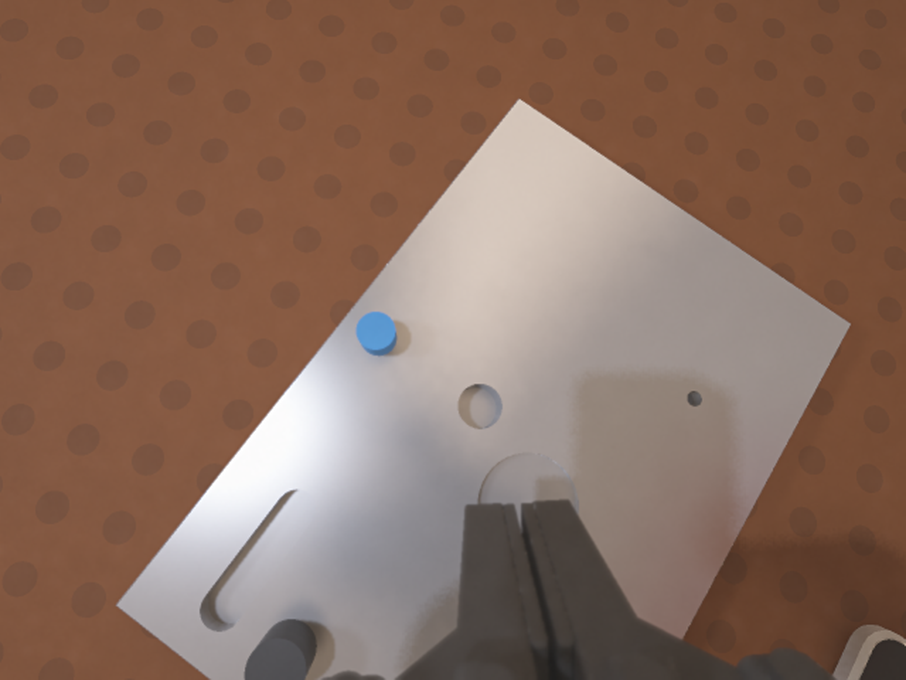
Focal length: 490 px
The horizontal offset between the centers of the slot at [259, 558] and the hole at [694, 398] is 144 millimetres.
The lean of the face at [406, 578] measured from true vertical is 90 deg.
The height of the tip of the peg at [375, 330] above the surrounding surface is 12 millimetres.
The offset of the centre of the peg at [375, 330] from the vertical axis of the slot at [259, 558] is 74 millimetres.
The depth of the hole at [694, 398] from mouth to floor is 5 millimetres.
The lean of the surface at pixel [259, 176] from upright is 90 deg.
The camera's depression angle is 78 deg.
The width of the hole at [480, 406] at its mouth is 14 millimetres.
